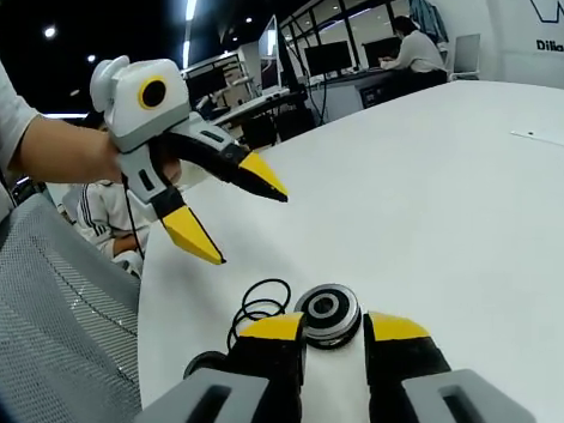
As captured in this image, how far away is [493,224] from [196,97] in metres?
3.51

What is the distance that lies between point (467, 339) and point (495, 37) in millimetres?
2365

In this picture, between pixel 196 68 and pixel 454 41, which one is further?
pixel 196 68

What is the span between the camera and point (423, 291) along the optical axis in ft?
0.48

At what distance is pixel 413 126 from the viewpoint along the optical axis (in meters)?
0.43

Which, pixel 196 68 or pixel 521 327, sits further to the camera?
pixel 196 68

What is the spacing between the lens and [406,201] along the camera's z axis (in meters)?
0.24

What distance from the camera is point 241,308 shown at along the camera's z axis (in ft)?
0.66

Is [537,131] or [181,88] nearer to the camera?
[181,88]

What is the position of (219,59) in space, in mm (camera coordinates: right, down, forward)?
(-1358, -2940, 4294)

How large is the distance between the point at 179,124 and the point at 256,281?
162 mm

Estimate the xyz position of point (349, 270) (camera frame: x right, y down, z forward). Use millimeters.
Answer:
(52, 48, 195)

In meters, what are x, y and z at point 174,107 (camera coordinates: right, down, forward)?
(-0.099, -0.089, 0.199)

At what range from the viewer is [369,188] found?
290mm

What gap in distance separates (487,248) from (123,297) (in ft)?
1.27

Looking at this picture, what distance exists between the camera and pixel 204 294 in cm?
23.3

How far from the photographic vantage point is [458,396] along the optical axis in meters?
0.04

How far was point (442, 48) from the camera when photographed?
63.85 inches

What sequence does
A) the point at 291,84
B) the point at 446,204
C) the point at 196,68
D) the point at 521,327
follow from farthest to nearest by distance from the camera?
the point at 196,68
the point at 291,84
the point at 446,204
the point at 521,327

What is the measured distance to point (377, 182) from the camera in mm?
296

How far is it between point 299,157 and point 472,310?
408 millimetres

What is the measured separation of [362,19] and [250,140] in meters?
2.48

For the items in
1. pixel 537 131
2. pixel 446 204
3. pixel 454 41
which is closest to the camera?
pixel 446 204
